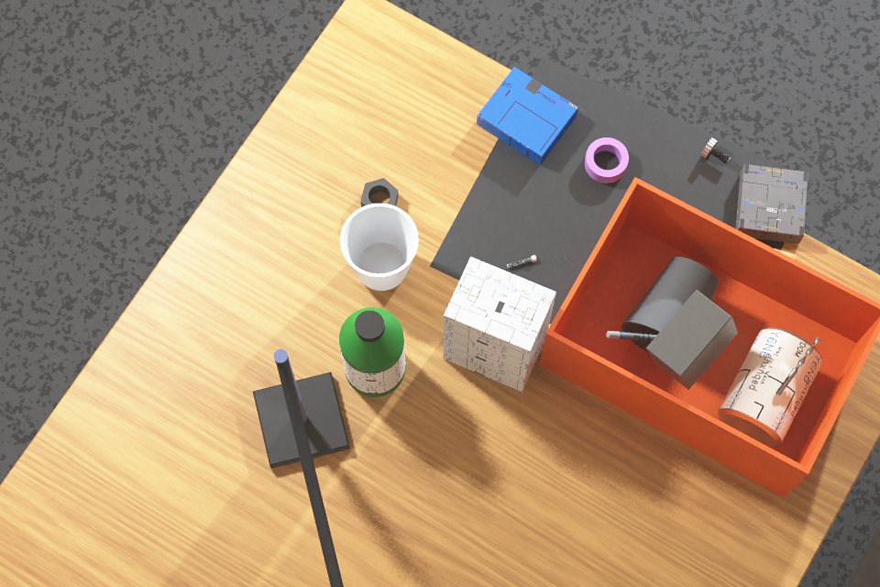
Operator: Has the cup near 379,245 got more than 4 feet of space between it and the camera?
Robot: Yes
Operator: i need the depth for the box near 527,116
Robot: Depth: 6.1 feet.
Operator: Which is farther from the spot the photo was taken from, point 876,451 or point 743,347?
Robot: The farther one is point 876,451.
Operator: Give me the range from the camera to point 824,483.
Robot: Point 824,483 sits about 5.8 feet away.
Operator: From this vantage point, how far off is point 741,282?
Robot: Its depth is about 6.0 feet.
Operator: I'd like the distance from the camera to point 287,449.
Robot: About 5.8 feet from the camera.
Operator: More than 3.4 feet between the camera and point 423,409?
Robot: Yes
